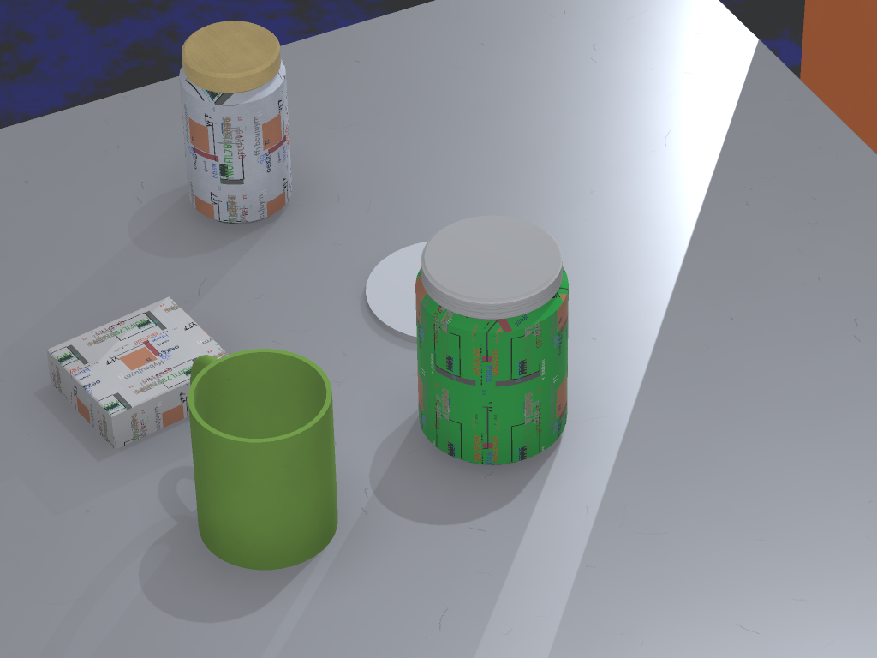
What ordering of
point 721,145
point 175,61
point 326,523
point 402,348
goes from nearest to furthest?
1. point 326,523
2. point 402,348
3. point 721,145
4. point 175,61

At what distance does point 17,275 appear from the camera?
210.4cm

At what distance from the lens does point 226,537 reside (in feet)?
6.195

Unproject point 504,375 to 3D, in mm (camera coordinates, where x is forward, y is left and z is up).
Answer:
(1910, -37, -26)

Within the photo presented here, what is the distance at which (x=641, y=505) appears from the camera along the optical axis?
193.2 cm

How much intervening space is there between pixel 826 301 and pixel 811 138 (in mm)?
168

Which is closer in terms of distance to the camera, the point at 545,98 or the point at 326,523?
the point at 326,523

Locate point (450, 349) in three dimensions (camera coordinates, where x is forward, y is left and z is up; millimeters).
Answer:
(1907, -7, -11)

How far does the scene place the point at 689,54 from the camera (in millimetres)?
2277

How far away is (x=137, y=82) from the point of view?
11.887 feet

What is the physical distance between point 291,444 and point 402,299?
0.827 ft

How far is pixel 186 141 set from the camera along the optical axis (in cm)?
211.8

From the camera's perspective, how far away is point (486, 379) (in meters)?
1.911

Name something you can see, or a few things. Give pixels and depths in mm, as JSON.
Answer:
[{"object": "box", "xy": [132, 371], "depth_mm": 1989}]

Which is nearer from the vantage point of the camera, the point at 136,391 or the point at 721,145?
the point at 136,391

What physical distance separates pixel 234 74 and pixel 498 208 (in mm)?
200

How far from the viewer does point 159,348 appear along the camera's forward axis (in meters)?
2.005

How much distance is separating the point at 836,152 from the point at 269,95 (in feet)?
1.243
